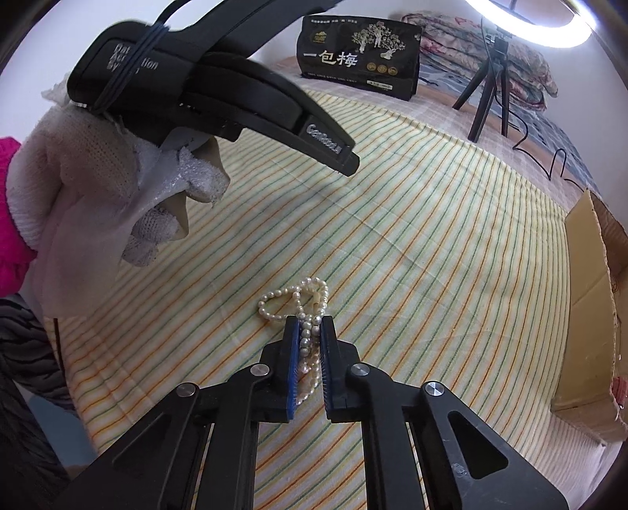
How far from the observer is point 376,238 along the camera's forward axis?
0.536 feet

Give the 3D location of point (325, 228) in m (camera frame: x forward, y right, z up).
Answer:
(0.170, 0.011, 0.023)

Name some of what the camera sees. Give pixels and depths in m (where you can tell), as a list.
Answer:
- white pearl necklace (302,310)
- striped cloth (393,235): 0.164 m

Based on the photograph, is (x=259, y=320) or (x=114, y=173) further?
(x=259, y=320)

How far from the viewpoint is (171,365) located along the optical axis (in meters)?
0.12

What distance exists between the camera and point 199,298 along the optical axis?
0.14 metres

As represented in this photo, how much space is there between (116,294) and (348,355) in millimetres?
176

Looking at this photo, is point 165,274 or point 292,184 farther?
point 292,184

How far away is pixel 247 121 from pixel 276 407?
0.281 feet

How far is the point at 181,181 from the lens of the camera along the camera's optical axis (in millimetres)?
87

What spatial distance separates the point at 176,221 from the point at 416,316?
14.2 cm

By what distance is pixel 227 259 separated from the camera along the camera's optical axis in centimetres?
16.0

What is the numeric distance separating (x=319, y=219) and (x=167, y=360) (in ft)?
0.47

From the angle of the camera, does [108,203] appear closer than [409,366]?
Yes

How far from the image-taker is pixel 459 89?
1.595 ft

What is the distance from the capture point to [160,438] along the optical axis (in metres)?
0.05

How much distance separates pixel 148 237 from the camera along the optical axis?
96 mm

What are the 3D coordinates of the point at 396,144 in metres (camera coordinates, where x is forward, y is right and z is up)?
(0.232, 0.097, 0.128)
